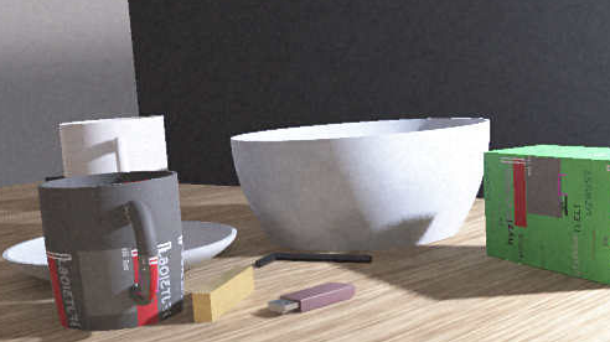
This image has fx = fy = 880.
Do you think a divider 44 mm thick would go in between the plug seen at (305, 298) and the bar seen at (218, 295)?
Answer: No.
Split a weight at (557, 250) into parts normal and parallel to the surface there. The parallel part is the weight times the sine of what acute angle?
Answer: Approximately 90 deg.
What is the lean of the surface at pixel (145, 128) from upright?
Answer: Approximately 0 deg.
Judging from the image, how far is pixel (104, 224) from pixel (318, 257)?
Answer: Approximately 181 mm.
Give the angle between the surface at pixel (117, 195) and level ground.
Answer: Approximately 90 deg.
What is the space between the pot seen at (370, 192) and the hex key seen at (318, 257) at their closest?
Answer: Approximately 24 mm.
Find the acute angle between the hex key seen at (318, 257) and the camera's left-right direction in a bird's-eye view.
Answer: Approximately 25 deg.
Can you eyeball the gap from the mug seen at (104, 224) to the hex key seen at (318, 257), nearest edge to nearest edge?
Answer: Approximately 85 mm.
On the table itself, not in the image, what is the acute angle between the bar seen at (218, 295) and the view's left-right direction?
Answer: Approximately 75 deg.
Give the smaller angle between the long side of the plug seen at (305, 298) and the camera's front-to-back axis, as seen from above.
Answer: Approximately 49 deg.
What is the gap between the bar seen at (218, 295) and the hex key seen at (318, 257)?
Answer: Approximately 61 mm.
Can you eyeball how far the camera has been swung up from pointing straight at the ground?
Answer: Approximately 84 deg.
